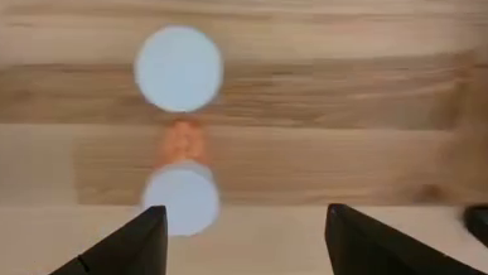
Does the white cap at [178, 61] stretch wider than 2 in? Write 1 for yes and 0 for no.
0
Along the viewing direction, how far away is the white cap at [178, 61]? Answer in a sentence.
The depth is 4.9 in.
